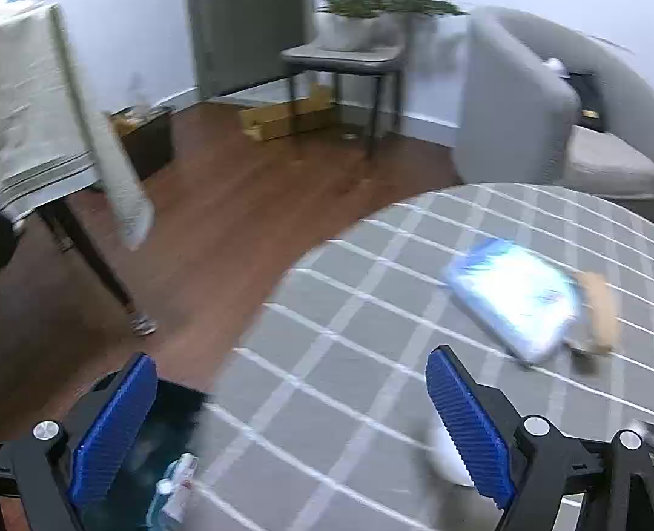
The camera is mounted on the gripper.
The depth of point x=330, y=237 is 107.8 cm.
From the lens, point x=496, y=349 is about 17.8 cm away.
The estimated depth of point x=95, y=190 from the camera is 130.8 cm.
Looking at point x=303, y=402 and point x=198, y=145, the camera sits closer to point x=303, y=402.
The z-distance from the camera to point x=62, y=131 is 39.8 cm.
The z-distance from the camera to point x=237, y=187 is 128.7 cm.
